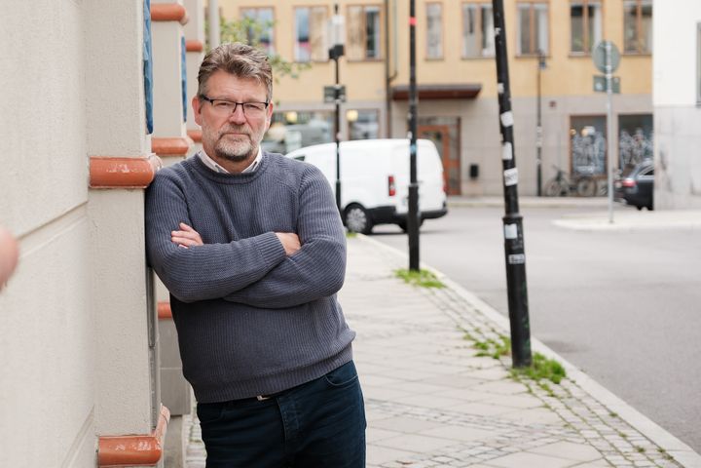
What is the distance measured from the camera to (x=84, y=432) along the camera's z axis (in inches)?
131

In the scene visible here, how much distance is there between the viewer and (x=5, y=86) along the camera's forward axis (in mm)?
2166

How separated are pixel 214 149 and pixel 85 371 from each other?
672 millimetres

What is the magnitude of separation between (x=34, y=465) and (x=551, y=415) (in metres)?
5.25

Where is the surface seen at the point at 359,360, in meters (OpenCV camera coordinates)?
(0.07, 0.91, 9.39)

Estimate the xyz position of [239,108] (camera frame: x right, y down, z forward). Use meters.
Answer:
(-0.29, -0.33, 3.44)

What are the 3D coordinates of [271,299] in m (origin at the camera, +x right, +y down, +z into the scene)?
(-0.21, 0.17, 3.38)

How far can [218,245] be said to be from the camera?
341 centimetres

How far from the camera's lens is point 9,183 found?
7.05 feet

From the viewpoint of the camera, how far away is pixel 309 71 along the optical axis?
45.3 metres

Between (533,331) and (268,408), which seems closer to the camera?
(268,408)

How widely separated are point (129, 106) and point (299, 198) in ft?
1.75

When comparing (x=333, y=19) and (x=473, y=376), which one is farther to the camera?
(x=333, y=19)

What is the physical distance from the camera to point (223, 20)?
30266 millimetres

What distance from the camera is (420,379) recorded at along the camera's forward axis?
8562mm

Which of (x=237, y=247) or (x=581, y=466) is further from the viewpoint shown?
(x=581, y=466)

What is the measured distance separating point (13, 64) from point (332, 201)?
150cm

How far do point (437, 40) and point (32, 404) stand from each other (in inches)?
1712

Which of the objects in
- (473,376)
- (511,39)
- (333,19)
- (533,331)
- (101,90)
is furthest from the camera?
(511,39)

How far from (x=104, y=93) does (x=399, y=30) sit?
41.6m

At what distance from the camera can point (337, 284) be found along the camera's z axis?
349cm

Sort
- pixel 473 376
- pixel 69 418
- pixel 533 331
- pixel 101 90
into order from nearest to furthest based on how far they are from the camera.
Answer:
pixel 69 418, pixel 101 90, pixel 473 376, pixel 533 331

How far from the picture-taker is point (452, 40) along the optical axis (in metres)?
45.0
